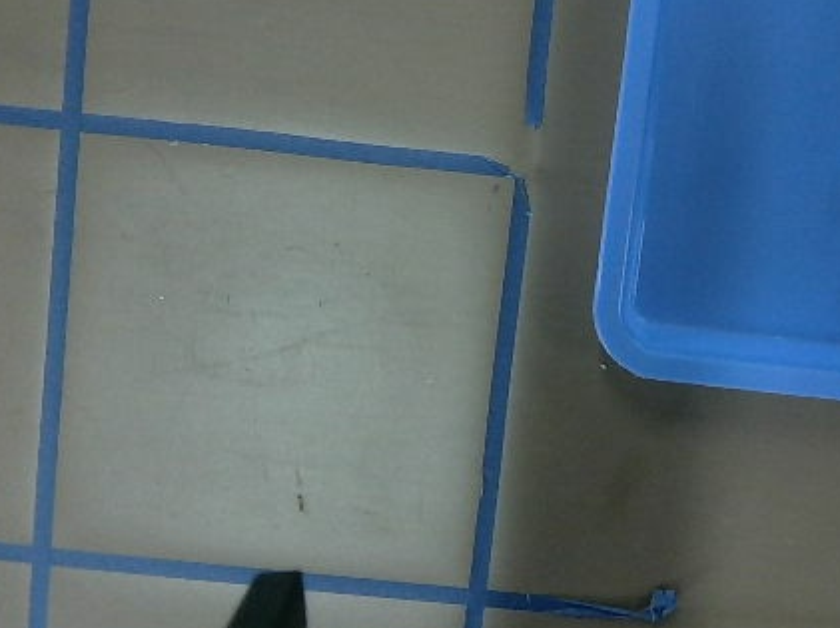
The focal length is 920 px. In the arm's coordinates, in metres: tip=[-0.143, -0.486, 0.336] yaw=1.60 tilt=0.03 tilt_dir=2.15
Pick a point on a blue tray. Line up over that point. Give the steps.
Blue tray: at (825, 8)
Going straight down, the gripper lands at: (531, 293)
Offset right in the picture ≈ 0.157 m
Offset up in the picture ≈ 0.151 m
Picture right, in the arm's axes = (cos(yaw), sin(yaw)) = (cos(1.60), sin(1.60)) = (-0.029, 1.000)
Picture up, in the arm's axes = (-sin(yaw), cos(yaw)) = (-1.000, -0.029)
Move = offset right × picture right + offset up × picture up = 0.157 × (-0.029, 1.000) + 0.151 × (-1.000, -0.029) = (-0.156, 0.153) m
Target = tip + move = (-0.143, -0.486) + (-0.156, 0.153) = (-0.299, -0.333) m
Distance to move = √((-0.156)² + 0.153²) = 0.219 m
Lined up to begin with (within 0.02 m)? 0.219 ≥ 0.02, so no
